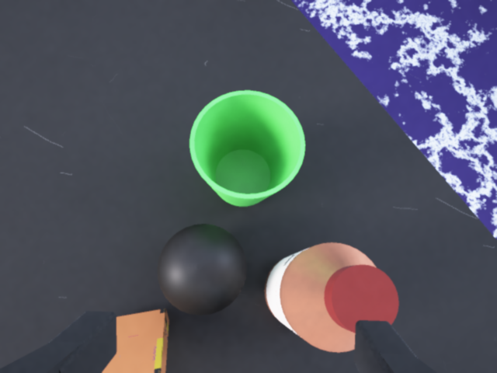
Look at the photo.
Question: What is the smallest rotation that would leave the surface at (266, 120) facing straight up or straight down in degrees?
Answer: 81

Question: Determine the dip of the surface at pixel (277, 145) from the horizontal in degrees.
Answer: 82

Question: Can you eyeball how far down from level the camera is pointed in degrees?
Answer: 75

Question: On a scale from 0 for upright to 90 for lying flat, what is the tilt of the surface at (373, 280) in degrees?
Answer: 90

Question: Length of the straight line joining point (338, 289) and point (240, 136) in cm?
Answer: 17.9

